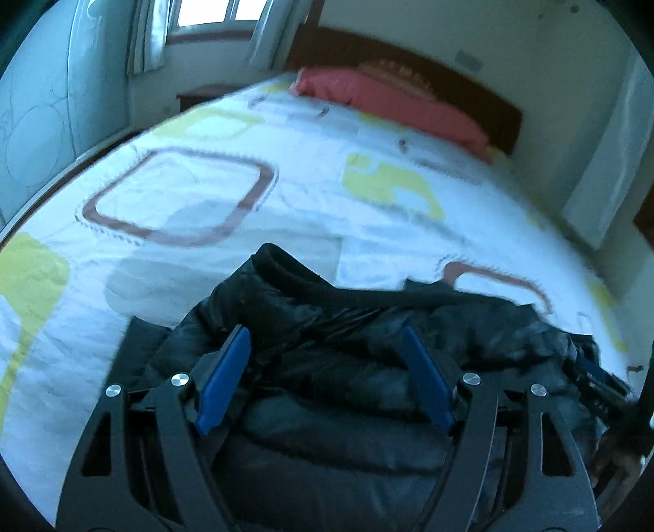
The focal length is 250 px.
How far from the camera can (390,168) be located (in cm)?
44.5

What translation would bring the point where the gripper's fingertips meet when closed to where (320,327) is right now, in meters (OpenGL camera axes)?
(-0.004, -0.005, -0.027)

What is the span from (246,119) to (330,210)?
0.379 m

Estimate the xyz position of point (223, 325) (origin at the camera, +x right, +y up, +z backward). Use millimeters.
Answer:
(-63, -37, -142)

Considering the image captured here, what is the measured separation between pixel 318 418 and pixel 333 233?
0.607ft

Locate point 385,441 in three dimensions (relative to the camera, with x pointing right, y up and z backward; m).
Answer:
(0.033, -0.099, -0.114)

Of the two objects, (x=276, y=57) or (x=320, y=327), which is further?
(x=276, y=57)

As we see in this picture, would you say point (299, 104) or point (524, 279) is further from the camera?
point (299, 104)

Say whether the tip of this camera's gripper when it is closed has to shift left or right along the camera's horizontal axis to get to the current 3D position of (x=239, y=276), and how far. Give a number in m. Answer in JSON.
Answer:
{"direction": "left", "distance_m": 0.057}

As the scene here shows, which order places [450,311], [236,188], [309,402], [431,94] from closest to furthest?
[309,402] → [450,311] → [236,188] → [431,94]

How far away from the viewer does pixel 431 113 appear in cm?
79.8

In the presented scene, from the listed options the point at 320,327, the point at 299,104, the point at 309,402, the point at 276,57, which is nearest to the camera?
the point at 309,402

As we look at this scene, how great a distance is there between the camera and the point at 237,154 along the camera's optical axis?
0.347m

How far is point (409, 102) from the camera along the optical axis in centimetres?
79.4

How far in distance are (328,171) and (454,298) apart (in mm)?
267

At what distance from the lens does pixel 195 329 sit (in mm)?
136

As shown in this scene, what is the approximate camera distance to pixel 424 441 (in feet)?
0.375

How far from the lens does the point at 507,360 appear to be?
6.45 inches

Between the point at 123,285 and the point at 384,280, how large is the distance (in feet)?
0.772

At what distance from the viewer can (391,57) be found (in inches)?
37.36

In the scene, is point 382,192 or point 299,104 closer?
point 382,192

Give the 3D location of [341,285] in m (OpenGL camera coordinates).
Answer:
(0.012, -0.017, -0.217)

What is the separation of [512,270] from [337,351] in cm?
32.9

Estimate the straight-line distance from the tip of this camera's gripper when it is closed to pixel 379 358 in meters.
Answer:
0.048

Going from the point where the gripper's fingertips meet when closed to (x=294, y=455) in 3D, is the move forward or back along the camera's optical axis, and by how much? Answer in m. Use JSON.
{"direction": "back", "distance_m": 0.027}

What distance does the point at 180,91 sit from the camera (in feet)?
3.834

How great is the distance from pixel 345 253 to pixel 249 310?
0.124 metres
